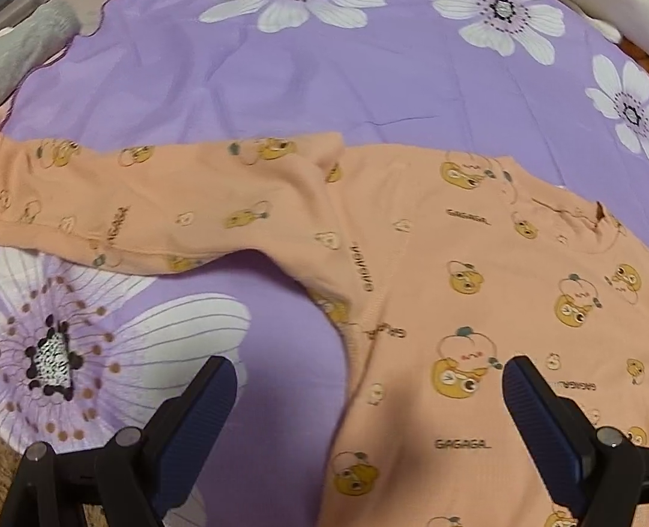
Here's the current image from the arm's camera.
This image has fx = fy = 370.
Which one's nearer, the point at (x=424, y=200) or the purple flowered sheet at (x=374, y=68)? Going with the point at (x=424, y=200).
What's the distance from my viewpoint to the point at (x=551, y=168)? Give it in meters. Somewhere near 0.307 m.
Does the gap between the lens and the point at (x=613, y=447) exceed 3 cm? yes
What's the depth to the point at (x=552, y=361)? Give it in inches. About 8.2 in.
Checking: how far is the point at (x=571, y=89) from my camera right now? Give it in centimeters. About 41.7 cm.
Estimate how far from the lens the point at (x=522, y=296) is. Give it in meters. It's roughly 0.228 m from the lens.
